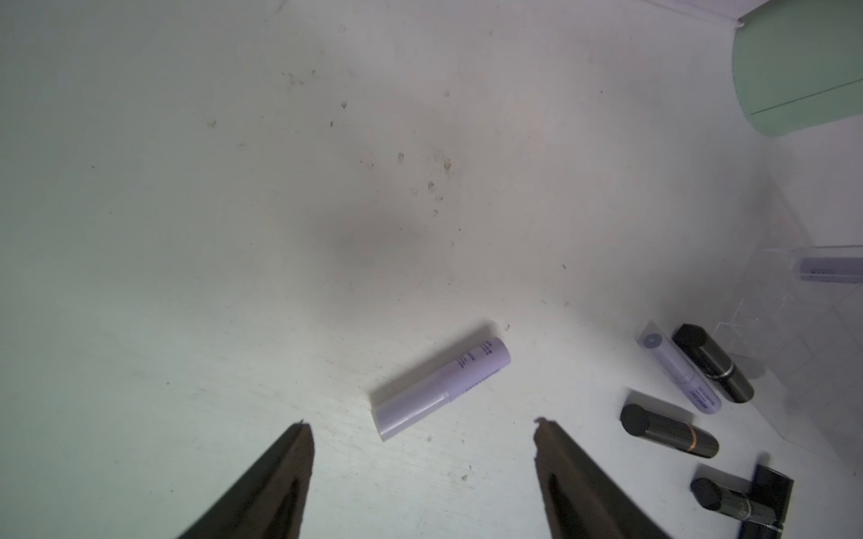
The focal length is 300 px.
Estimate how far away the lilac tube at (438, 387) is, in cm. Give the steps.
Actual size ~ 8.0 cm
Edges: (376, 426), (505, 348)
Apparent size = sqrt((505 - 376)**2 + (426 - 348)**2) = 151 px
Distance from the camera = focal length * actual size / apparent size = 300 * 8.0 / 151 = 15.9 cm
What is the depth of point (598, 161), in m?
0.204
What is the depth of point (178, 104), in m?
0.136
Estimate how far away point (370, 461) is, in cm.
16.8
